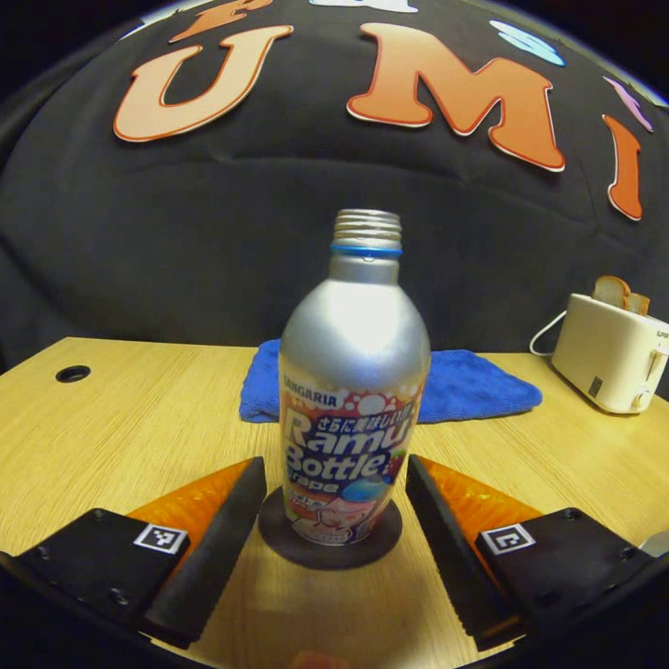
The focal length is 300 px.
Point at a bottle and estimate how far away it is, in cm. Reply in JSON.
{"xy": [353, 359], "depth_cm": 9.1}
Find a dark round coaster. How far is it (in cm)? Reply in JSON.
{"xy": [308, 554], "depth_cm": 12.9}
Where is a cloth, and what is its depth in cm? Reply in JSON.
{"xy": [473, 391], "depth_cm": 31.7}
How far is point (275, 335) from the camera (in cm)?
39.8
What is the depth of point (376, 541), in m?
0.139
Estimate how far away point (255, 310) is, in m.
0.375
